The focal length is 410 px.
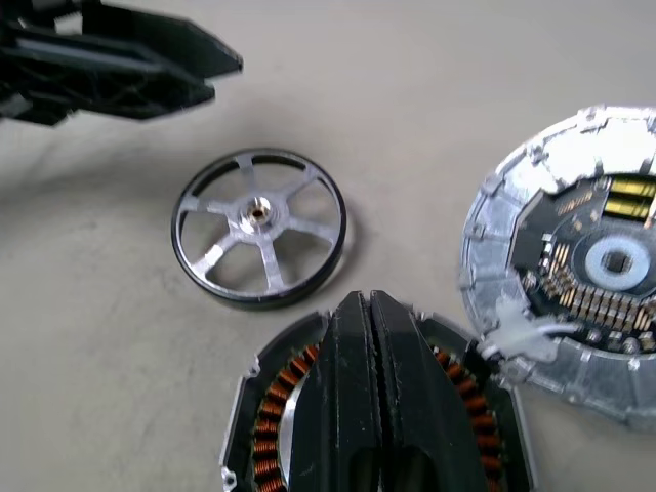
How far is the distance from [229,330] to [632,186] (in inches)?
5.46

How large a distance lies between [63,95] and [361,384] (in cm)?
16.0

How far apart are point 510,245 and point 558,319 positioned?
0.024m

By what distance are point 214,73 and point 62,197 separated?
0.133 metres

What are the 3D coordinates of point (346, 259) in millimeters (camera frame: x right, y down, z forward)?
(11, 6, 178)

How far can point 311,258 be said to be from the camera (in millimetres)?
176

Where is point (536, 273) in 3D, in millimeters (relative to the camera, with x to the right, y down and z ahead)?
(61, 7, 115)

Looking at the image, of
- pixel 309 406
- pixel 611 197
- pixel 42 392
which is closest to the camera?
pixel 309 406

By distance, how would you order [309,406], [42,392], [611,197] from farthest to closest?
[42,392] → [611,197] → [309,406]

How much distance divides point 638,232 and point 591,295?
0.77 inches

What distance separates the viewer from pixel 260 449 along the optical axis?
112 mm

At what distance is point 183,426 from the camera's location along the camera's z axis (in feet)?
0.446

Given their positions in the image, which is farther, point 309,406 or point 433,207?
point 433,207

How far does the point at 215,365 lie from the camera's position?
15.0 centimetres

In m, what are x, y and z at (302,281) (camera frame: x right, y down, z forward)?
(-0.007, 0.013, 0.159)

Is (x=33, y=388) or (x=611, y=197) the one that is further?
(x=33, y=388)

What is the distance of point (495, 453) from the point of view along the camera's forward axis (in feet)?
0.345

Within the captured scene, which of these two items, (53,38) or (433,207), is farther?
(433,207)

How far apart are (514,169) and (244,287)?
11.2cm

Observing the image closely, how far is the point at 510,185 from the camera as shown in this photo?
0.385 ft

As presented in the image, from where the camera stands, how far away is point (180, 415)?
139 millimetres

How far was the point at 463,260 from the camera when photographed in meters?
0.123

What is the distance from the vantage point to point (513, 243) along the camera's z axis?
11.7cm
